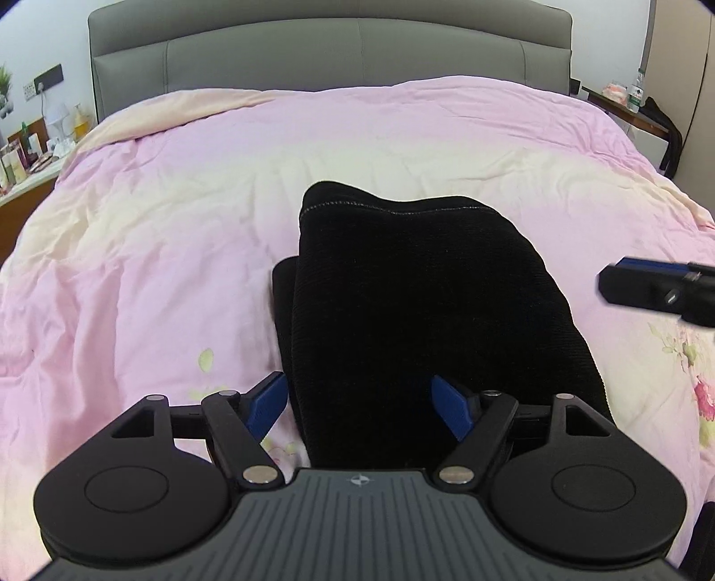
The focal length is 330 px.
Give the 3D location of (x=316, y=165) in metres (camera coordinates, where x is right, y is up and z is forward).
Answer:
(-0.068, 0.209, 0.486)

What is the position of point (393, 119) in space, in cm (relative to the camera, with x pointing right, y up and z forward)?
(7.2, 37.2, 61.7)

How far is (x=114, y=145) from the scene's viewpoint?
21.75 inches

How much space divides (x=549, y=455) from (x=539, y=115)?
0.926 m

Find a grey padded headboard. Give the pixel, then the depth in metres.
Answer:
(331,54), 0.818 metres

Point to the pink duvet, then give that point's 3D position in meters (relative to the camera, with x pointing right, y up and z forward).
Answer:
(179, 224), at (-0.240, 0.099, 0.387)

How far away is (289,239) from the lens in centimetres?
37.6

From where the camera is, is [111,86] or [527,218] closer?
[527,218]

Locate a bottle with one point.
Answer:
[637, 94]

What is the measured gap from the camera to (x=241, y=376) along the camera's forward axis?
262mm

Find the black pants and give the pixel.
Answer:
[420, 304]

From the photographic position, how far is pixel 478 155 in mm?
544

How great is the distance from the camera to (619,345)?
0.276 meters

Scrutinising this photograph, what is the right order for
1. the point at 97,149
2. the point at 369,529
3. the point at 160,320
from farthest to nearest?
the point at 97,149, the point at 160,320, the point at 369,529

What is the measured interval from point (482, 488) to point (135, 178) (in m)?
0.670

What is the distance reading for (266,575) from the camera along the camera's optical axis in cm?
3.5

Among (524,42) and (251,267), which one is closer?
(251,267)

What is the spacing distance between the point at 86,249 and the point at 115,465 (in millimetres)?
471

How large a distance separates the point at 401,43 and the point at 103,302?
1076 mm

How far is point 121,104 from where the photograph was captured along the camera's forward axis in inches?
30.24

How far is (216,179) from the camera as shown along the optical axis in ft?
1.498
